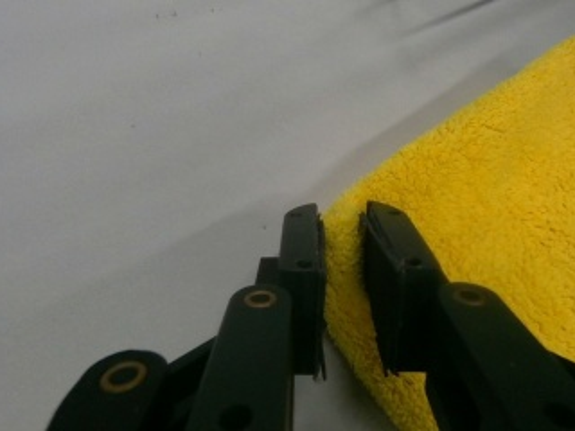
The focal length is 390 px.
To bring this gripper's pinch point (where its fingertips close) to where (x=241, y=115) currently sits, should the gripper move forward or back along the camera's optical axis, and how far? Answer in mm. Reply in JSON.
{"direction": "forward", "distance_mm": 22}

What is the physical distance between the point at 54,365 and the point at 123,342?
1.6 centimetres

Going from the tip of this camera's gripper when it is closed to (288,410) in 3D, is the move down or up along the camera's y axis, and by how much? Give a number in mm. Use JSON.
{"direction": "down", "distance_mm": 18}

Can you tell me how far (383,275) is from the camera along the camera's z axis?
0.08 meters

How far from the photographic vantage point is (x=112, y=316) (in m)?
0.10

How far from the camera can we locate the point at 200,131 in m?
0.13

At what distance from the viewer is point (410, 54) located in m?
0.16

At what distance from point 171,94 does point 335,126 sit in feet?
0.19

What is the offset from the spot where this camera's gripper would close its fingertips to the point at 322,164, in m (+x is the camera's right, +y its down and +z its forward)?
(-0.002, -0.025, 0.019)

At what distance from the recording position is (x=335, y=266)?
3.69 inches

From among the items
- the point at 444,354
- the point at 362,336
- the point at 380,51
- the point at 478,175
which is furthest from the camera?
the point at 380,51

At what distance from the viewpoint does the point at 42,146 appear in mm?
119

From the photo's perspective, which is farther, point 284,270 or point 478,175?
point 478,175

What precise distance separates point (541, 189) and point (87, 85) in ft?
0.49

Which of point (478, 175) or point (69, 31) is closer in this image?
point (478, 175)

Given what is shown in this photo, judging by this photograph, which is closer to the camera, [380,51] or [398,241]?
[398,241]

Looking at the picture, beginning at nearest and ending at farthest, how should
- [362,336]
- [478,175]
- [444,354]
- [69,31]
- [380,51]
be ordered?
[444,354], [362,336], [478,175], [69,31], [380,51]

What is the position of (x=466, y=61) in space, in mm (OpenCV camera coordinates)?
(79, -68, 168)

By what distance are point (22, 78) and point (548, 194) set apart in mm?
169

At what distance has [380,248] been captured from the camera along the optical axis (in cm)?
8.2

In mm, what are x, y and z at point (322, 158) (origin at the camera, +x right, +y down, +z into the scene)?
(12, -19, 133)

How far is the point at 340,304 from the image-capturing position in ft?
0.30

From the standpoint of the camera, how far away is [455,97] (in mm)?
157

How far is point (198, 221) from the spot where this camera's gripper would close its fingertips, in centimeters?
4.1

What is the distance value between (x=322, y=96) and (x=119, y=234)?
85 mm

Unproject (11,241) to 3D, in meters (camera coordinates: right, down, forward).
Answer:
(-0.073, 0.007, 0.106)

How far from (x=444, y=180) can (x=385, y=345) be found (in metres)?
0.05
